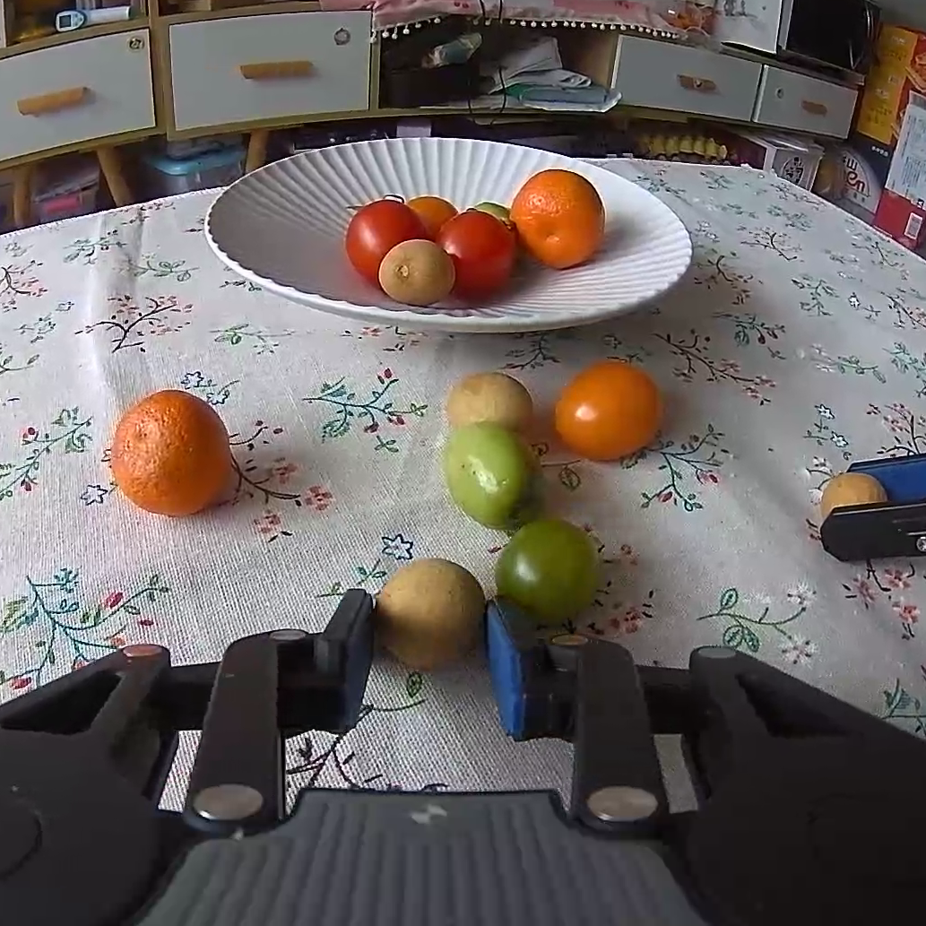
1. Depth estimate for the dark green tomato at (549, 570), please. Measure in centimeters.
15.8
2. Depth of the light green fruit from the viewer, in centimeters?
18.1
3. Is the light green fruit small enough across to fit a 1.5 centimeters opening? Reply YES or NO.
NO.
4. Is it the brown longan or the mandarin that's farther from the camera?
mandarin
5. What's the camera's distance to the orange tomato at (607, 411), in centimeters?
20.5
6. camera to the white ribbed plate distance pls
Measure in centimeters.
27.6
